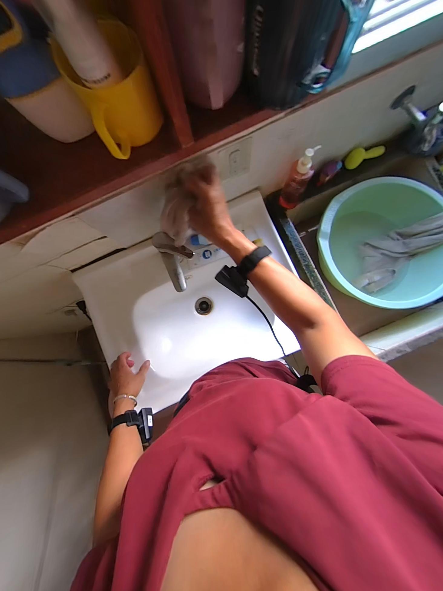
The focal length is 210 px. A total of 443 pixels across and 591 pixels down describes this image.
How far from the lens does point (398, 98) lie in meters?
0.48

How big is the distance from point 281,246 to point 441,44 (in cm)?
45.0

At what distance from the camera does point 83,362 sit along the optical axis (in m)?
0.98

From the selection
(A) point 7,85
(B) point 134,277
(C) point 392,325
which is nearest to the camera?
(A) point 7,85

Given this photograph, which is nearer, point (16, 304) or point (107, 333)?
point (107, 333)

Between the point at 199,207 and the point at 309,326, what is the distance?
276 mm

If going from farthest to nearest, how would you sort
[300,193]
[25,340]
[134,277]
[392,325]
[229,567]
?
1. [25,340]
2. [392,325]
3. [134,277]
4. [300,193]
5. [229,567]

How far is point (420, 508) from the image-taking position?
11.8 centimetres

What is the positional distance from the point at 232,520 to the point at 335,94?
641mm

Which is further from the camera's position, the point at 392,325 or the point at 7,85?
the point at 392,325

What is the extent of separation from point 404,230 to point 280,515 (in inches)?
35.58

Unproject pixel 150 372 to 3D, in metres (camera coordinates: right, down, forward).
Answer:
(-0.209, 0.226, 0.610)

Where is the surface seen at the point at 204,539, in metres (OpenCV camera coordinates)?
(-0.013, 0.181, 0.154)

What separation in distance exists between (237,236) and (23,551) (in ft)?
3.67

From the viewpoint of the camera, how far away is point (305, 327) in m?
0.34

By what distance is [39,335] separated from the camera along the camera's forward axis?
0.84 m

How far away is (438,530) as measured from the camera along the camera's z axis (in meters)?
0.11

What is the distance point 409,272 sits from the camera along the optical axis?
27.51 inches

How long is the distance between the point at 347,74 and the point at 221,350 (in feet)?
2.22

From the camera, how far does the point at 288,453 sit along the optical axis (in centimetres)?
14.8

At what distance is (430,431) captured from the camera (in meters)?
0.15

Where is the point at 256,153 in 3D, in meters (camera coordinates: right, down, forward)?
(0.076, -0.311, 0.454)
